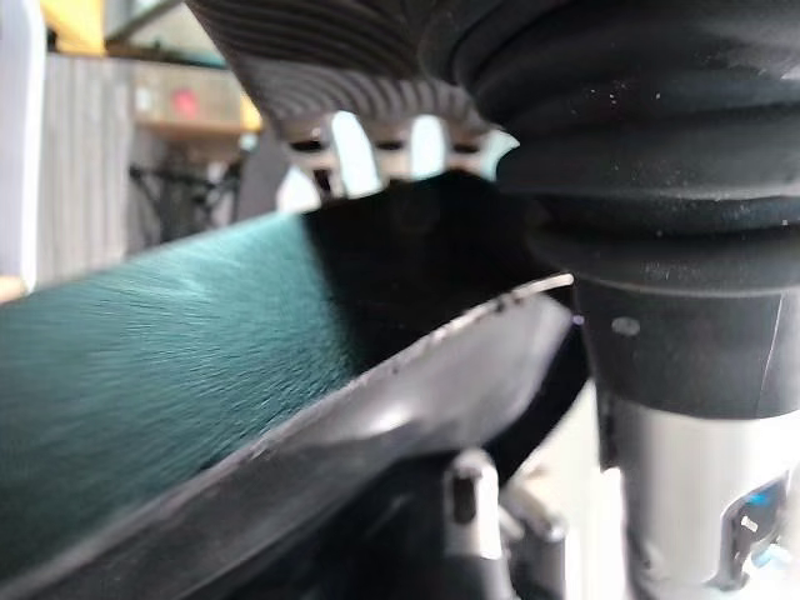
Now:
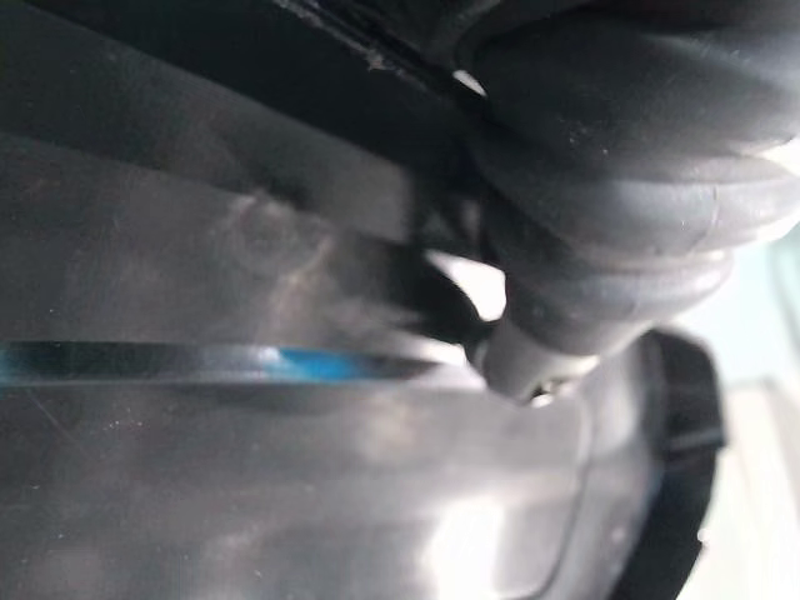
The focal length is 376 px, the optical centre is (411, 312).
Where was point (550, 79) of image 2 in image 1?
on the gripper
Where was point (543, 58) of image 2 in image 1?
on the gripper
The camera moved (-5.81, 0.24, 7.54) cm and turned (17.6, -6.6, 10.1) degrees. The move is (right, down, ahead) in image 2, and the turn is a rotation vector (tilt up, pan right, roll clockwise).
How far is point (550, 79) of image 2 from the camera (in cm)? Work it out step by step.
In image 1: it moves with the camera, so can't triangulate
Depth by eye ≈ 5.4 cm
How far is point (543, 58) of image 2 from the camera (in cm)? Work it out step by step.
In image 1: it moves with the camera, so can't triangulate
Depth by eye ≈ 5.3 cm
